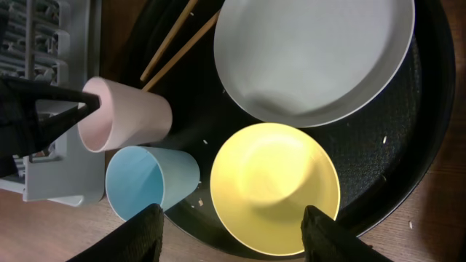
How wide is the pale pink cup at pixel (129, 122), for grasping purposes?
8.8 centimetres.

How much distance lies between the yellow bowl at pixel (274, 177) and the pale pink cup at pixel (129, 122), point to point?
16.3 centimetres.

